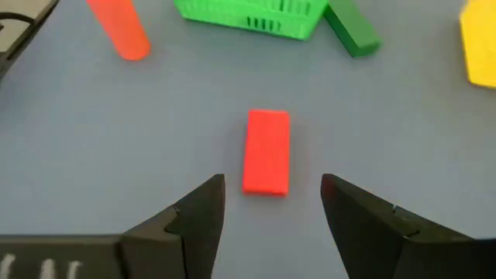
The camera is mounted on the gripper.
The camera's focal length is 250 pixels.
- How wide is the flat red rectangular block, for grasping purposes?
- Approximately 3.0 centimeters.
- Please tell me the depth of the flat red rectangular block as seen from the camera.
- Approximately 16.9 centimeters.
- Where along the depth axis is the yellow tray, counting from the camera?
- Approximately 21.0 centimeters.
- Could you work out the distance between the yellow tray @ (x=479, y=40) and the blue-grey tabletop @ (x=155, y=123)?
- Approximately 27.7 centimeters.
